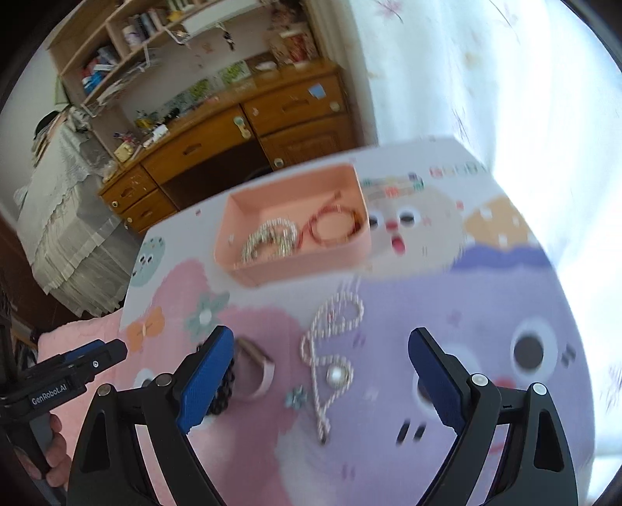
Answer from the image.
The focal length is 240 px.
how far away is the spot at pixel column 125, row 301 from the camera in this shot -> Close to 34.5 cm.
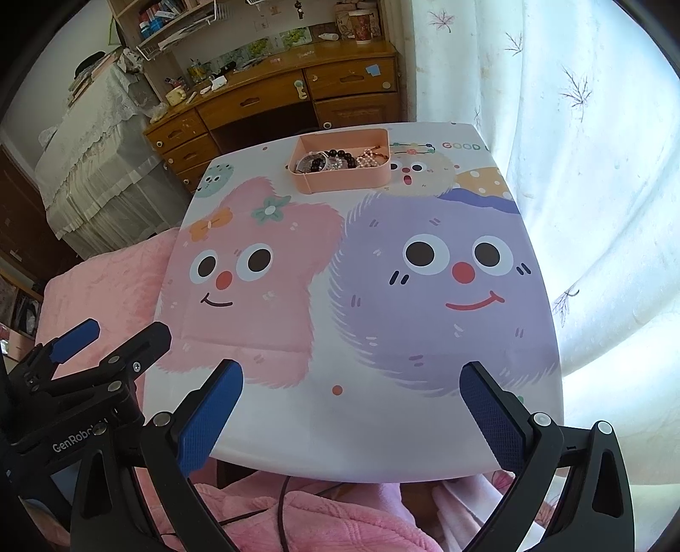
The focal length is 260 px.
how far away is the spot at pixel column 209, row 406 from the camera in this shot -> Close to 7.9 cm.
